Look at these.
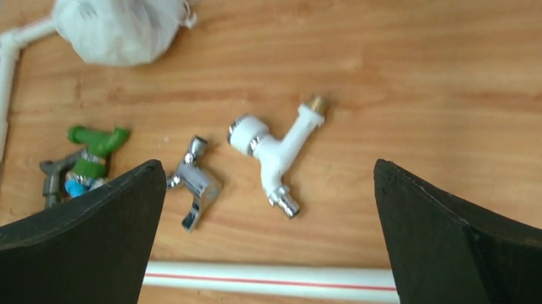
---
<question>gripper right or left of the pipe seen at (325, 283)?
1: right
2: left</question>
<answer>2</answer>
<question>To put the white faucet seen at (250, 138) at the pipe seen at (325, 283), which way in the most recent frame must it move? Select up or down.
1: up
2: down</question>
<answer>2</answer>
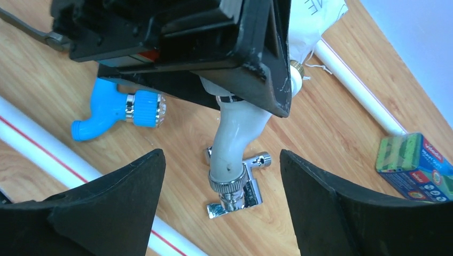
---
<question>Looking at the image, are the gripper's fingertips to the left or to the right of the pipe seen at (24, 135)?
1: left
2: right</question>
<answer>2</answer>
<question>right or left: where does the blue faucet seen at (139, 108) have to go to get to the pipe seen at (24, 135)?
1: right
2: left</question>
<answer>2</answer>
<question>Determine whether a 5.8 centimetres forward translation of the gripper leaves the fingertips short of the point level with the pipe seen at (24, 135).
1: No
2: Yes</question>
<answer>1</answer>
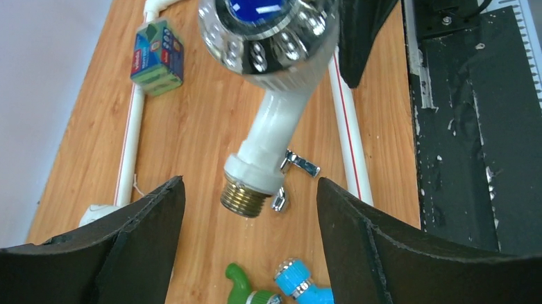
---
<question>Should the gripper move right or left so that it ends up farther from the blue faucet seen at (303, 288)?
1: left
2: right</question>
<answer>1</answer>
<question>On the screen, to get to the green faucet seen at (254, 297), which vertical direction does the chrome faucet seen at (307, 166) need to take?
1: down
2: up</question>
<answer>1</answer>
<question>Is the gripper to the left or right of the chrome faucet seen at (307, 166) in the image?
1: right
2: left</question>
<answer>2</answer>
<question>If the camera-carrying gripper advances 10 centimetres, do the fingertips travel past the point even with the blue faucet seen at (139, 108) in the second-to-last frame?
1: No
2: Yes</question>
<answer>2</answer>
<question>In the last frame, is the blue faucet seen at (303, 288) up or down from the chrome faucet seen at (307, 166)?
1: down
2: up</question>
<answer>1</answer>
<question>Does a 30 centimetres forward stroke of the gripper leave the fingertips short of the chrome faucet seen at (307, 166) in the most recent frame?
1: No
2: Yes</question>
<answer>1</answer>
